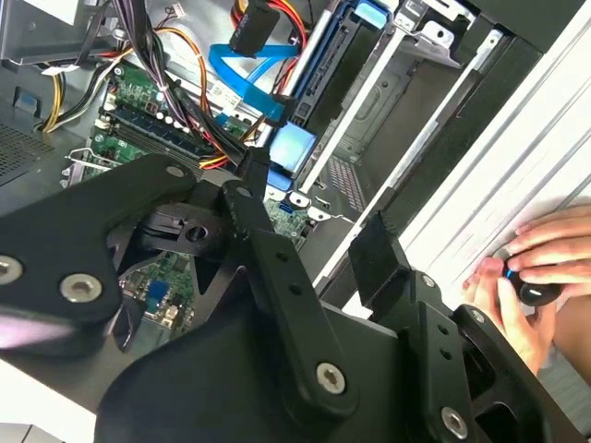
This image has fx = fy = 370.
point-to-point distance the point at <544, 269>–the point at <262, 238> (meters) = 0.392
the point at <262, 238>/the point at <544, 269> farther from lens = point at <544, 269>
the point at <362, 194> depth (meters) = 0.299
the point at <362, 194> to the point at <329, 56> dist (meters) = 0.124
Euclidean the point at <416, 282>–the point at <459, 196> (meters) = 0.330
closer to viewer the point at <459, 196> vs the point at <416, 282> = point at <416, 282>
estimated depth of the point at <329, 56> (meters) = 0.203
